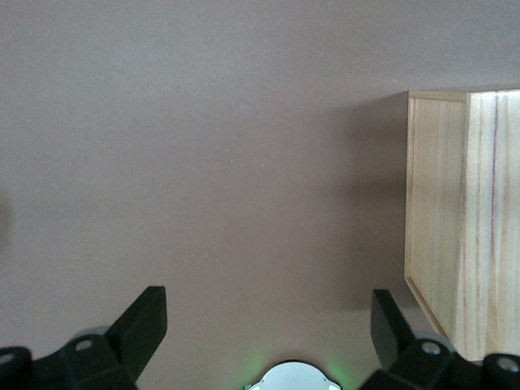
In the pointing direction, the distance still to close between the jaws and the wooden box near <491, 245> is 24.5cm.
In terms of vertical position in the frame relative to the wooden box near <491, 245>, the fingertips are further down.
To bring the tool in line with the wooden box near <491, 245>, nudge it right.
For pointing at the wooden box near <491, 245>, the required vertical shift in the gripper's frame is down.
